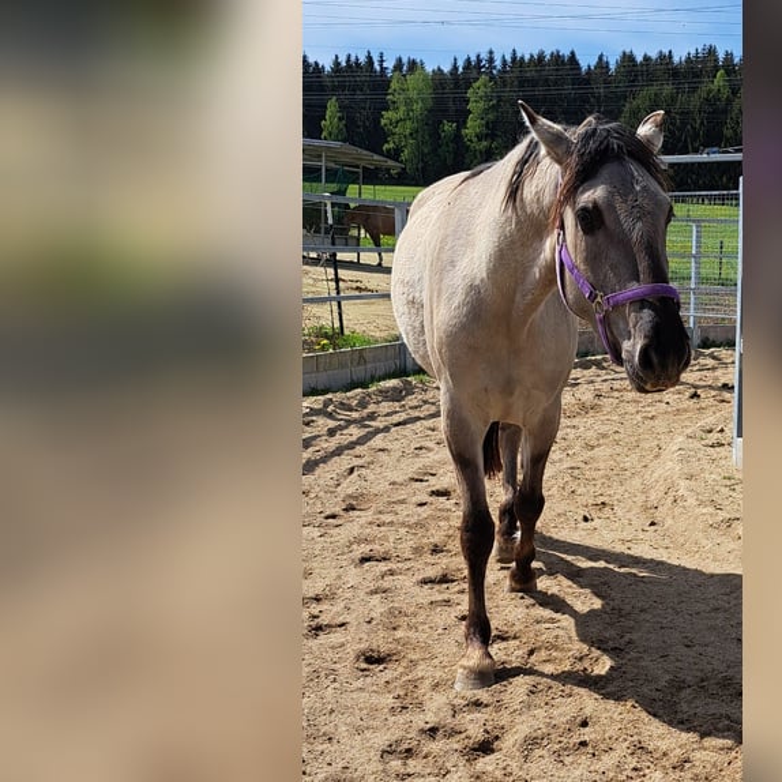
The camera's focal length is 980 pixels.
Report the depth value at the dun horse seen at (x=526, y=322).
276 cm
